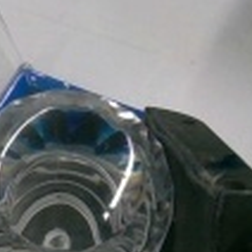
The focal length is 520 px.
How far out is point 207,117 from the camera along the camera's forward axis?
29.4cm

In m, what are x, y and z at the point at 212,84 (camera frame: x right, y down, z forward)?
(0.047, -0.022, 0.309)

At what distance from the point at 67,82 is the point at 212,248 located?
22.3 centimetres

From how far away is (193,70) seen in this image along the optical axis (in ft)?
1.031

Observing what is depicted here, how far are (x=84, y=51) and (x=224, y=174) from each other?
235 mm

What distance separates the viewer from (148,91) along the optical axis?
30.1 cm

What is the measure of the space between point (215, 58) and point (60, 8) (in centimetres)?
10.0

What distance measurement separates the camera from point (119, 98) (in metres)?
0.296

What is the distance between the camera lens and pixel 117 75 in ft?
1.006

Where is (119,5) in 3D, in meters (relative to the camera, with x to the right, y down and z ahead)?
(-0.005, -0.075, 0.341)

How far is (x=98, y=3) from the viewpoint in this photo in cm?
34.1

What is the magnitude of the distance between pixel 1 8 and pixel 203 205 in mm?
276

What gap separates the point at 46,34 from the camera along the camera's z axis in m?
0.320

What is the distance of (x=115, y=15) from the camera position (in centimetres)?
33.6
